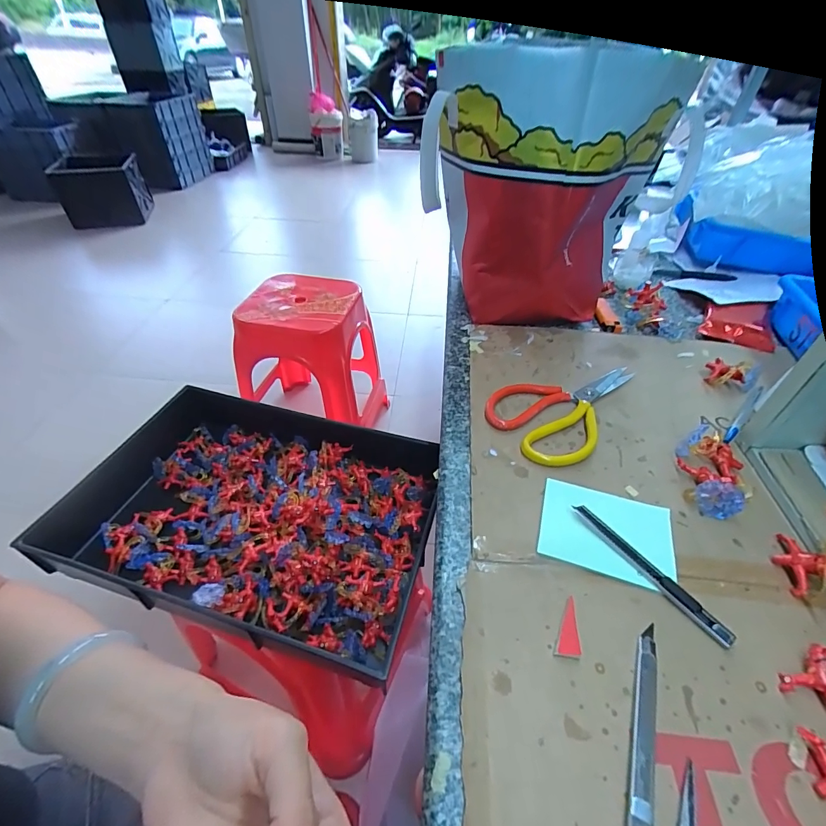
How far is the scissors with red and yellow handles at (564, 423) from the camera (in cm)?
43.3
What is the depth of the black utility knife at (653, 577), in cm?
30.4
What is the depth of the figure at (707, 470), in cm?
36.0
